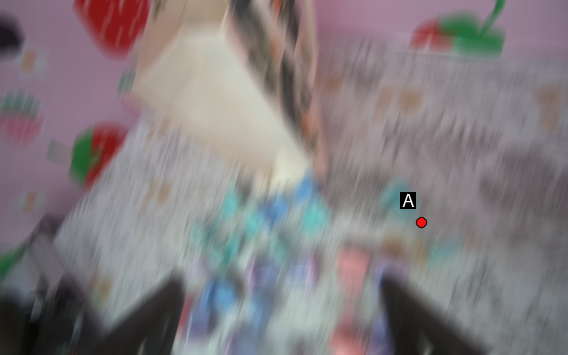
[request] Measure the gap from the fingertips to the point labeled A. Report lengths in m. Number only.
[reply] 0.273
